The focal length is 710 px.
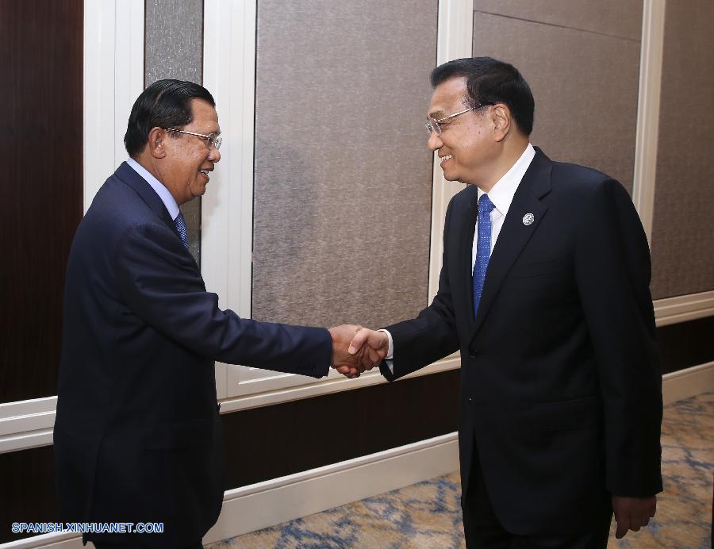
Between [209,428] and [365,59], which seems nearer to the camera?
[209,428]

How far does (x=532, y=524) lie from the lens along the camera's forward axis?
1611mm

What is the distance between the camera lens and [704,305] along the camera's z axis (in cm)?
498

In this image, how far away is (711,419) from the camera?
4562 mm

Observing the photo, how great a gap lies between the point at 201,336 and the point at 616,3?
3502mm

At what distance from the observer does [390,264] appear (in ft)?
10.8

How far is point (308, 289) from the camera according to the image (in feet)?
9.89

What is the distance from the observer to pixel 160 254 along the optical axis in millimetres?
1640

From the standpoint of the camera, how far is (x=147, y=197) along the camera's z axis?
1.72 meters

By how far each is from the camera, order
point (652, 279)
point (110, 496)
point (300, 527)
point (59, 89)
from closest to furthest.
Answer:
1. point (110, 496)
2. point (59, 89)
3. point (300, 527)
4. point (652, 279)

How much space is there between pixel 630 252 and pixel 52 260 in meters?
1.85

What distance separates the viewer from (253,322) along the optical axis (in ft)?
6.24

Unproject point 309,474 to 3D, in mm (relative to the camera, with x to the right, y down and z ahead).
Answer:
(-208, 880, 3123)

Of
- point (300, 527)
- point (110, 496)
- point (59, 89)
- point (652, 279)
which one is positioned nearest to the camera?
point (110, 496)

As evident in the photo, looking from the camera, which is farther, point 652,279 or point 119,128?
point 652,279

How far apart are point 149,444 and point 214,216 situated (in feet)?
4.14

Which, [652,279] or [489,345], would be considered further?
[652,279]

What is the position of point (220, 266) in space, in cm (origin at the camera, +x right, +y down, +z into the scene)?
(-53, -3, 276)

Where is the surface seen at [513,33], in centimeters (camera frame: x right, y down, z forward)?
(79, -121, 357)

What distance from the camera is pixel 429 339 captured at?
7.10 feet

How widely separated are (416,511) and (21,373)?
177 centimetres

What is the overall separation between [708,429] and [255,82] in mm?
3476

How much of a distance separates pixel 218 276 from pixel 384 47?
125cm
